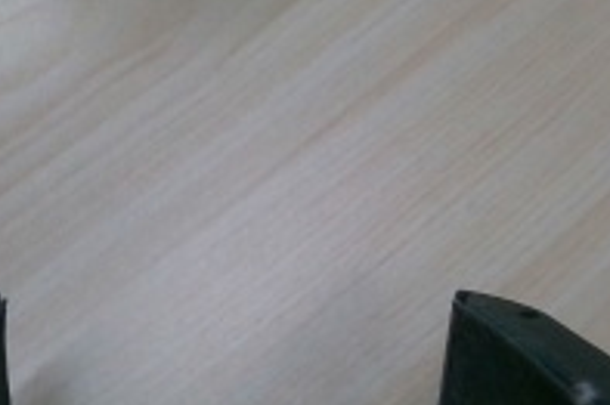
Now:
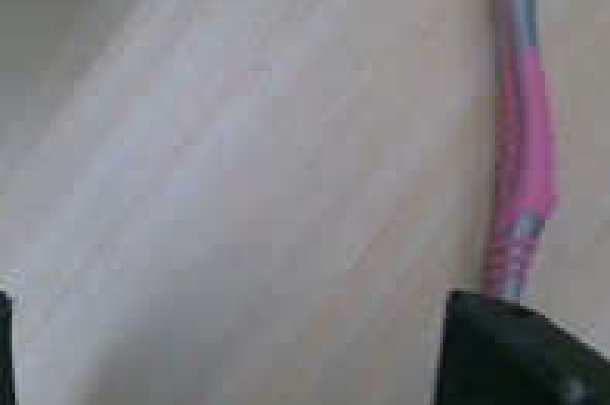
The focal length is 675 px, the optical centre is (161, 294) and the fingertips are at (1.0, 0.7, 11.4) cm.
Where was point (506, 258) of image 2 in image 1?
out of view
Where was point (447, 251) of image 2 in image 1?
out of view
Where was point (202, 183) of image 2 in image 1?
[435, 94]
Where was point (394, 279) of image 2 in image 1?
out of view
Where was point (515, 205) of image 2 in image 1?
out of view
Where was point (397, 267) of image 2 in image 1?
out of view
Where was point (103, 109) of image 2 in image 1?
[335, 14]
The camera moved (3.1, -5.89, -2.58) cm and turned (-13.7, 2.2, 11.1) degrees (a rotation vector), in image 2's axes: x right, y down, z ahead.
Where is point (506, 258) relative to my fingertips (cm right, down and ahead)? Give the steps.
In image 1: out of view, so can't triangulate
Estimated depth ≈ 14.1 cm
Right of the camera = (x − centre x) × depth ÷ focal length = (506 − 161) × 14.1 ÷ 675 = 7.2 cm
Down from the camera = (y − centre y) × depth ÷ focal length = (258 − 294) × 14.1 ÷ 675 = -0.8 cm
From the fingertips = (right, down, depth) − fingertips = (7.2, -0.8, 14.1) − (1.0, 0.7, 11.4) = (6.2, -1.5, 2.7) cm
Between the fingers? no
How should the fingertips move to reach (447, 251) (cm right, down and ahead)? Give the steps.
In image 1: out of view, so can't triangulate
Estimated depth ≈ 15.0 cm
Right of the camera = (x − centre x) × depth ÷ focal length = (447 − 161) × 15.0 ÷ 675 = 6.4 cm
Down from the camera = (y − centre y) × depth ÷ focal length = (251 − 294) × 15.0 ÷ 675 = -1.0 cm
From the fingertips = (right, down, depth) − fingertips = (6.4, -1.0, 15.0) − (1.0, 0.7, 11.4) = (5.4, -1.7, 3.6) cm
Between the fingers? no
